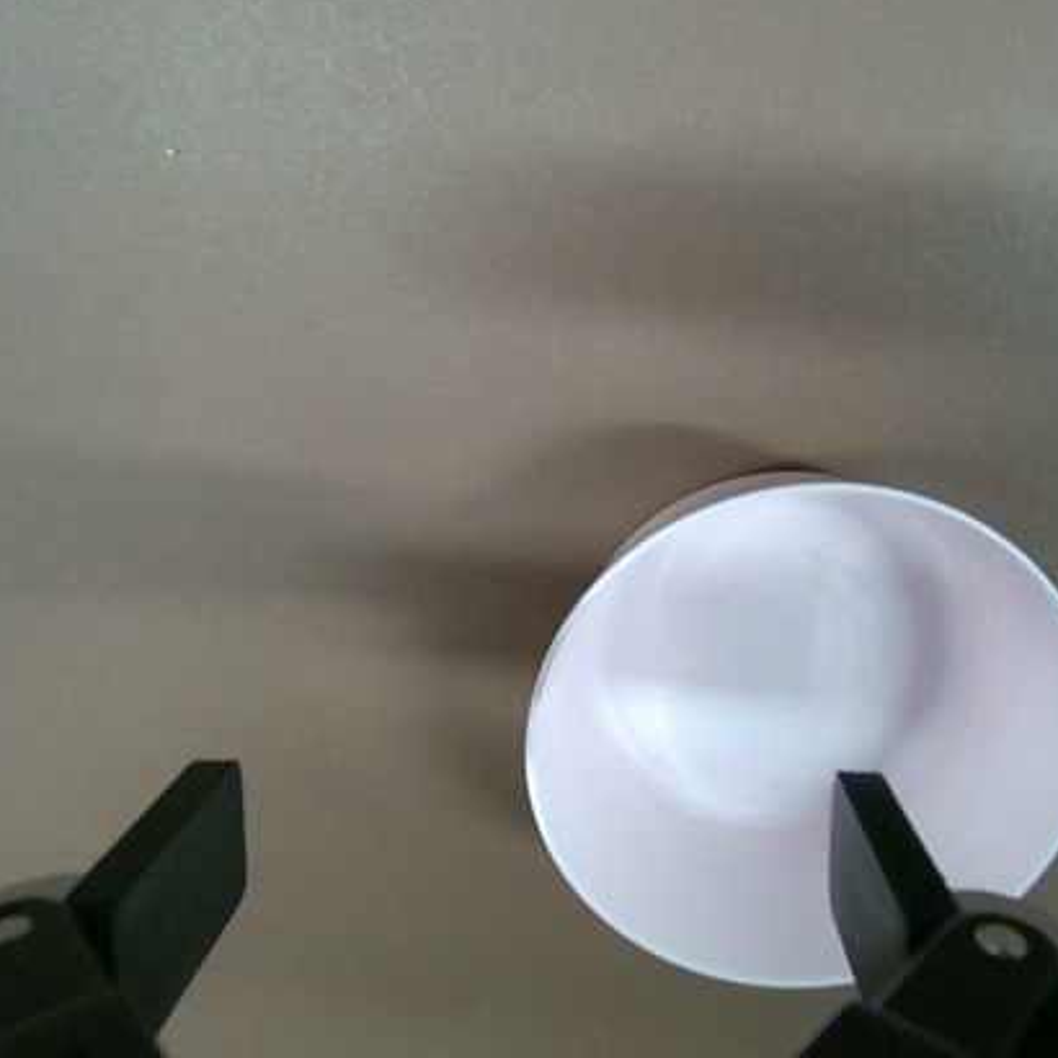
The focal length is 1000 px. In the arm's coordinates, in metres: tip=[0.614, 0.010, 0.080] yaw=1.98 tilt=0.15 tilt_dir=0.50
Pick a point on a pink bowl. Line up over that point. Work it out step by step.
Pink bowl: pixel (814, 723)
Where the gripper would land: (548, 697)
Error right in the image ≈ 0.064 m
Error up in the image ≈ -0.028 m
Image right, in the arm's axes = (cos(yaw), sin(yaw)) = (cos(1.98), sin(1.98)) = (-0.398, 0.917)
Image up, in the arm's axes = (-sin(yaw), cos(yaw)) = (-0.917, -0.398)
Move = error right * image right + error up * image up = 0.064 * (-0.398, 0.917) + (-0.028) * (-0.917, -0.398) = (0.000, 0.070) m
Goal = tip + move = (0.614, 0.010) + (0.000, 0.070) = (0.614, 0.080) m
Distance to move = sqrt(0.000^2 + 0.070^2) = 0.070 m
Lined up already (within 0.02 m)? 0.070 >= 0.02, so no
